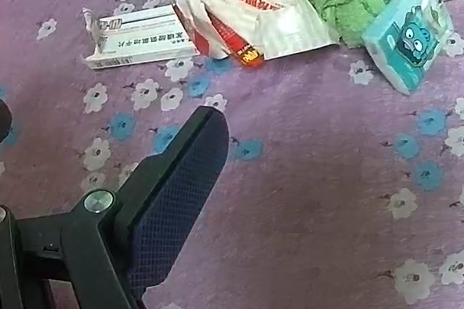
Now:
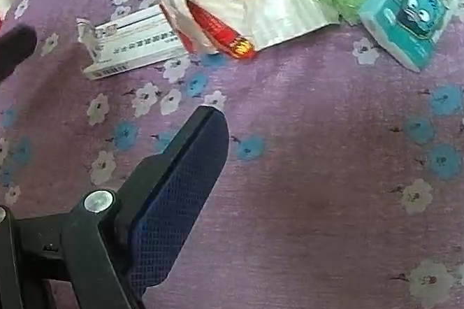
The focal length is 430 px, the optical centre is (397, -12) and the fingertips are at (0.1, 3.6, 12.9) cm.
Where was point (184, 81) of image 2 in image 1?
[186, 81]
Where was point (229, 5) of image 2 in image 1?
[241, 16]
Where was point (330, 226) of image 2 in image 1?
[320, 226]
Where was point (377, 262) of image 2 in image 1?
[363, 260]
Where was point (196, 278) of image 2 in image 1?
[188, 268]
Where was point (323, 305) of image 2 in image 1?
[310, 298]
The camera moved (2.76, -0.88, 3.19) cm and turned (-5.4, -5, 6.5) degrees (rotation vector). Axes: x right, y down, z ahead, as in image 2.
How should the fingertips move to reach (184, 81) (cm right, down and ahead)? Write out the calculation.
Same point in image 1: (186, 81)
Lens distortion: significant, but it mostly cancels in the depth
Without the rotation = (186, 81) rotated by (5.4, 5, -6.5) degrees = (243, 57)
Shift in x = 243 − 184 = 59 px
Pixels from centre = 243 − 397 = -154 px
Depth = (focal length × move right − pixels from centre × move ahead) ÷ shift = (430 × 2.76 − (-154) × 3.19) ÷ 59 = (1186.8 − (-491.26)) ÷ 59 = 1678.06 ÷ 59 = 28.4 cm
Right of the camera ≈ -15.7 cm
Down from the camera ≈ 6.9 cm
From the fingertips = (right, down, depth) − fingertips = (-15.7, 6.9, 28.4) − (0.1, 3.6, 12.9) = (-15.8, 3.3, 15.5) cm
Would closing now pinch that exact spot? no
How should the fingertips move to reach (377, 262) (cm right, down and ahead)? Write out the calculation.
Same point in image 1: (363, 260)
Lens distortion: significant, but it mostly cancels in the depth
Without the rotation = (363, 260) rotated by (5.4, 5, -6.5) degrees = (428, 206)
Shift in y = 206 − 262 = -56 px
Pixels from centre = 206 − (-12) = 218 px
Depth = (focal length × move down − pixels from centre × move ahead) ÷ shift = (430 × (-0.88) − 218 × 3.19) ÷ (-56) = (-378.4 − 695.42) ÷ (-56) = -1073.82 ÷ (-56) = 19.2 cm
Right of the camera ≈ -1.1 cm
Down from the camera ≈ 14.4 cm
From the fingertips = (right, down, depth) − fingertips = (-1.1, 14.4, 19.2) − (0.1, 3.6, 12.9) = (-1.2, 10.8, 6.3) cm
Would closing now pinch that exact spot? no
